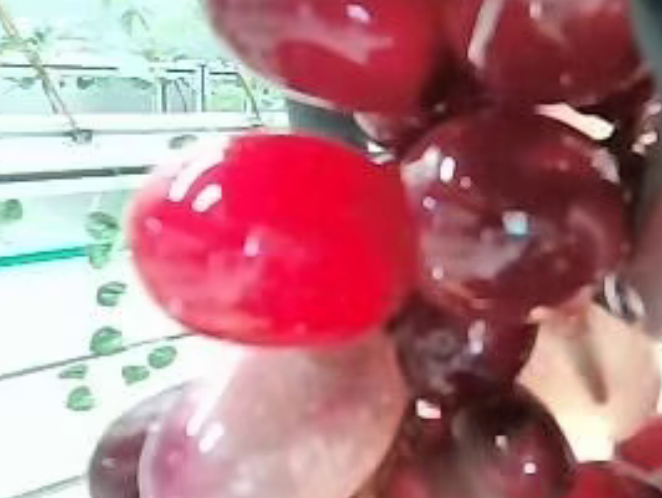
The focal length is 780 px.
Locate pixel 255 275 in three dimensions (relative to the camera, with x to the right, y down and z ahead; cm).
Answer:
(-0.8, 0.3, 8.7)

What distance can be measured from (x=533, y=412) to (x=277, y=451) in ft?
0.116

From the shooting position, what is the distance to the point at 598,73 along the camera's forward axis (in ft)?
0.272

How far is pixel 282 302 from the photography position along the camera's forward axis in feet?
0.288

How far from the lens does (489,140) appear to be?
0.089 meters

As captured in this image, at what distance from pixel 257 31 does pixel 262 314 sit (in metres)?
0.036

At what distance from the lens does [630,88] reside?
0.086m

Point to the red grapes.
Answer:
(526,481)

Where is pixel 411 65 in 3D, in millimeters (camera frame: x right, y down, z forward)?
(10, -22, 96)

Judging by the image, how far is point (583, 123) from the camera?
0.305 ft

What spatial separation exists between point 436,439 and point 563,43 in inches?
2.17

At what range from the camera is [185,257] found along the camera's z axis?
3.49 inches

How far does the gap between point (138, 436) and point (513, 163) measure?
0.060 m

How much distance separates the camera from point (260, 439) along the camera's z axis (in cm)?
9.6

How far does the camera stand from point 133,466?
10.8cm
